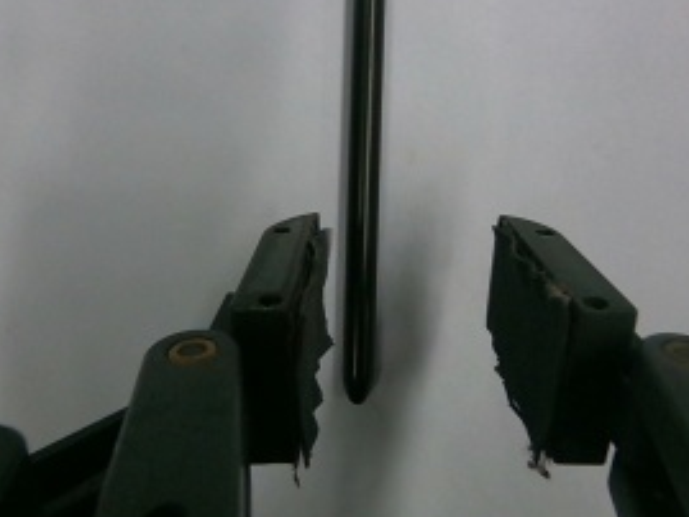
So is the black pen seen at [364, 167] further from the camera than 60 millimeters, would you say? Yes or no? Yes.
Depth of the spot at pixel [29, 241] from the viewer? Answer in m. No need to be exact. 0.13 meters.
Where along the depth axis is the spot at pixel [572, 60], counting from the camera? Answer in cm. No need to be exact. 13 centimeters.
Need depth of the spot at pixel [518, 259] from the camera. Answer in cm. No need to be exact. 9 centimeters.
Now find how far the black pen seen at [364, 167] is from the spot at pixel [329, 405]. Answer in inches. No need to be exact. 2 inches.
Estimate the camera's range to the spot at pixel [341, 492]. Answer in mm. 138 millimeters.
